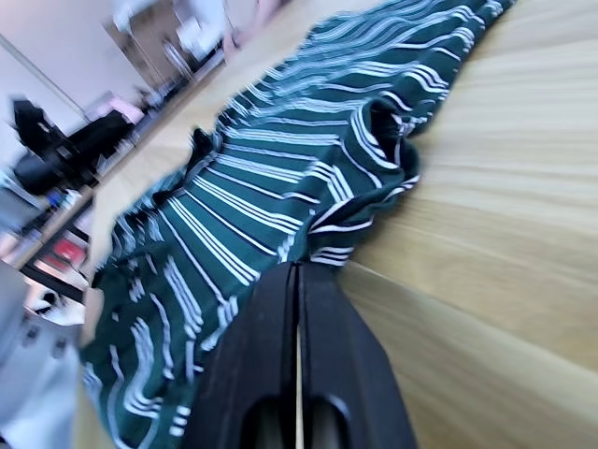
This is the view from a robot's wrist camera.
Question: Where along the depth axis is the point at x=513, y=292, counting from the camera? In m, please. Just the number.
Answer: 0.094

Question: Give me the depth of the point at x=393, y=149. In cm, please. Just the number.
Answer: 14.7

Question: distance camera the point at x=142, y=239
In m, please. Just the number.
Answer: 0.301

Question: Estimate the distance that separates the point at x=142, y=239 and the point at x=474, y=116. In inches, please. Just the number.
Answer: 12.0

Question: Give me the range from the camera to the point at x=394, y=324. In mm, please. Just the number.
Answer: 112

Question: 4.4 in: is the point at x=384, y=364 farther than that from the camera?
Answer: Nope.

